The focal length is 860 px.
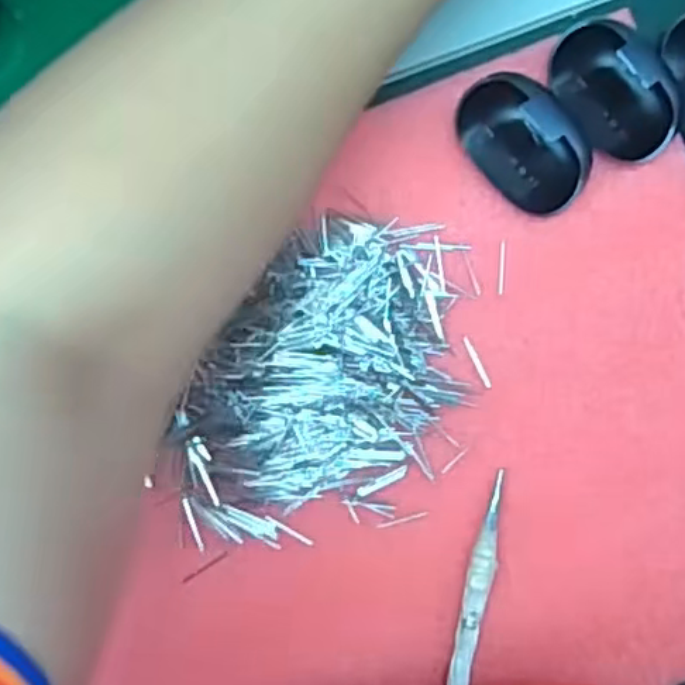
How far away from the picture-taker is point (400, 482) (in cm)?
34.6

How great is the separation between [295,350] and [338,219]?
0.056 meters

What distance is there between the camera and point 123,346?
240 millimetres

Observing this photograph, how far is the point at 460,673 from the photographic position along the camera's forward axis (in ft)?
1.090

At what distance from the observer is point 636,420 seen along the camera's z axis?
0.338 m

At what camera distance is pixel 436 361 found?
0.345m

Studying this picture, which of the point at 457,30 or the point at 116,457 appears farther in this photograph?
the point at 457,30

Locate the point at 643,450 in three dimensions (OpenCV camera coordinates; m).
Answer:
(0.123, 0.044, 0.337)

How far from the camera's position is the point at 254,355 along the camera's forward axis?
34.6 cm

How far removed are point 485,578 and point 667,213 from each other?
16.6 cm

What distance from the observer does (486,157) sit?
346 millimetres

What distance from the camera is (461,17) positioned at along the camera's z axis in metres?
0.364

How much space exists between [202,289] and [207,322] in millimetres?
13

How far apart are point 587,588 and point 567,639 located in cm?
2.2

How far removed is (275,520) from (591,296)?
155mm

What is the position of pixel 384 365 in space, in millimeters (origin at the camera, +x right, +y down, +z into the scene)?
(18, 10, 344)

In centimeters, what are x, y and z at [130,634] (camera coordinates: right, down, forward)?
(-7.8, 11.2, 34.3)

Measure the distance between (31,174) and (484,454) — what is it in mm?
194

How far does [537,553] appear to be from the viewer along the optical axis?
0.341 metres

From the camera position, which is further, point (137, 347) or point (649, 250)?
point (649, 250)

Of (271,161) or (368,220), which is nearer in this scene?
(271,161)
